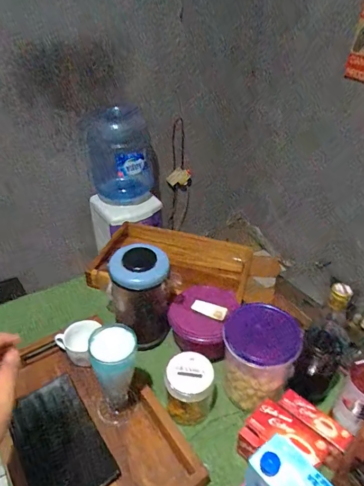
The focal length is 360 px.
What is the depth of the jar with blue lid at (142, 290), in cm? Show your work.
Opposite edges: (140, 243), (140, 349)
True span ≈ 22.4 cm
Span in pixels = 349 − 243 = 106 px
Distance = focal length × true span ÷ span in pixels = 360 × 22.4 ÷ 106 = 76.1 cm
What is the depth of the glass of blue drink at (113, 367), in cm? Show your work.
Opposite edges: (113, 324), (113, 424)
True span ≈ 17.5 cm
Span in pixels = 424 − 324 = 100 px
Distance = focal length × true span ÷ span in pixels = 360 × 17.5 ÷ 100 = 63.0 cm
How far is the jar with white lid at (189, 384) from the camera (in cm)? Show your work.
Opposite edges: (189, 351), (189, 425)
True span ≈ 13.9 cm
Span in pixels = 425 − 351 = 74 px
Distance = focal length × true span ÷ span in pixels = 360 × 13.9 ÷ 74 = 67.6 cm
